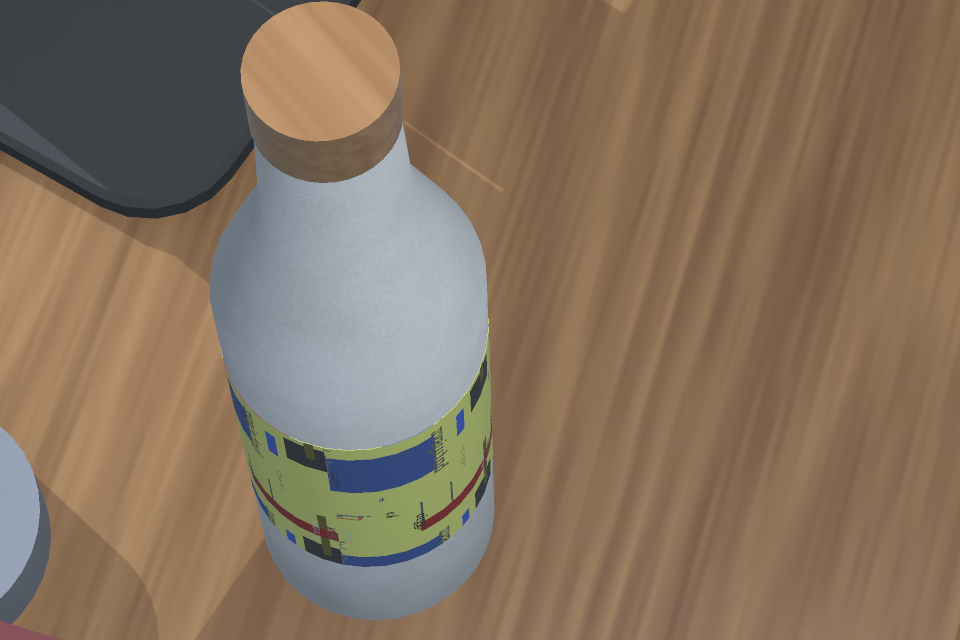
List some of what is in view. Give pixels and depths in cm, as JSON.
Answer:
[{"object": "bottle", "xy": [354, 329], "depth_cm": 62.1}]

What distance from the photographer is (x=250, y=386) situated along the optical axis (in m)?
0.649

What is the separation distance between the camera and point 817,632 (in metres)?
0.760

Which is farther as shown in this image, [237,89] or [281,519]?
[237,89]

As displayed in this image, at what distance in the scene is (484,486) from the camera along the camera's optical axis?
731mm

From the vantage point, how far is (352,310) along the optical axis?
61.7cm

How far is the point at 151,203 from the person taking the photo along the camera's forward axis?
31.64 inches

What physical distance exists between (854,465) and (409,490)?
0.477 feet

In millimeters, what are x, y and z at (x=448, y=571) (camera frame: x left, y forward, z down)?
(8, 750, 63)

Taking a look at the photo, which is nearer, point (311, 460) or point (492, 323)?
point (311, 460)

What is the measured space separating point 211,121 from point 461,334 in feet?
0.635

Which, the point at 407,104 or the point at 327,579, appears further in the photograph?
the point at 407,104

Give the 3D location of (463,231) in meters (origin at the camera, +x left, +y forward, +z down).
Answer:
(0.004, 0.643, -0.019)

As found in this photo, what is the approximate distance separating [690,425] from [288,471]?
0.142 metres

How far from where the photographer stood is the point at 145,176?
80.6 cm

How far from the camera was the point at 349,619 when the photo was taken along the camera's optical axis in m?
0.764

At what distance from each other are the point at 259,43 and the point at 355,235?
48 mm

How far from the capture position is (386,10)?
837 millimetres
